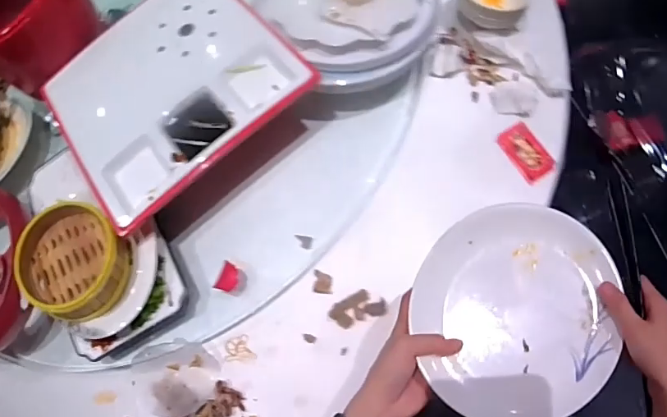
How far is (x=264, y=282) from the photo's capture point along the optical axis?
723 millimetres

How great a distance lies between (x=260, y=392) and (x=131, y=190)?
33.5 centimetres

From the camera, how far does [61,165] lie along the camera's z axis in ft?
2.610

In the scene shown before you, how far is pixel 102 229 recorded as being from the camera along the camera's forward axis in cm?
67.6

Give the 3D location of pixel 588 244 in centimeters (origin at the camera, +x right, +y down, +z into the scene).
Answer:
(24.4, 3.2, 43.9)

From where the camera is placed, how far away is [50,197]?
76.9 centimetres

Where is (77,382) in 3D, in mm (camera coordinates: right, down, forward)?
(-415, 271, 699)

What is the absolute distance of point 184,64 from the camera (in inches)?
28.13

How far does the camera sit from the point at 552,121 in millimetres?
756

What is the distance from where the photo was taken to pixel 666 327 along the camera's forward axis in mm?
369

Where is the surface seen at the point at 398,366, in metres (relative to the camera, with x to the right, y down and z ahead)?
(0.058, 0.142, 0.436)

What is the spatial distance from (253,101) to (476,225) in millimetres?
361

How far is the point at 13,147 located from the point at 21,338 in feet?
1.140

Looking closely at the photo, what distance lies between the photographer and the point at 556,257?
1.463 feet

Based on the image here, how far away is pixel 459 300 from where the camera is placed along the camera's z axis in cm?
45.2
